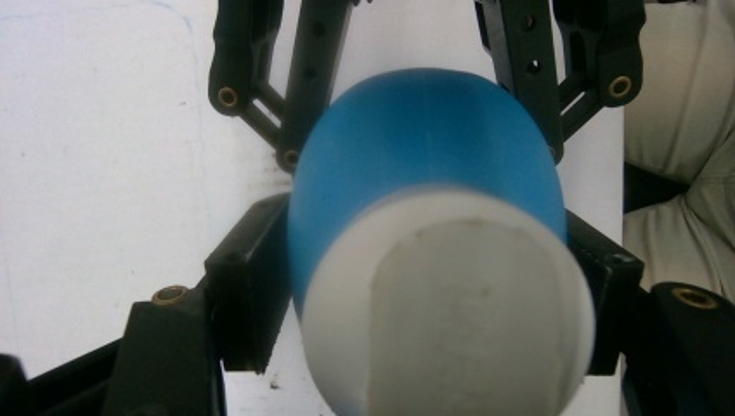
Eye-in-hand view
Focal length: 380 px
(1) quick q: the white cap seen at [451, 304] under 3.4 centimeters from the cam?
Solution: No.
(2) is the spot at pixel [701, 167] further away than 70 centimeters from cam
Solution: No.
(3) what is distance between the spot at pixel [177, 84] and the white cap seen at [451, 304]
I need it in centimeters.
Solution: 29.2 centimeters.
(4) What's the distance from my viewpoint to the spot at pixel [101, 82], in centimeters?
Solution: 28.6 centimeters.
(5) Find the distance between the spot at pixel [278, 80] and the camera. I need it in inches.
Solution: 10.7 inches.
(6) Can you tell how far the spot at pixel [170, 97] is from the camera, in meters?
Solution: 0.281 meters.
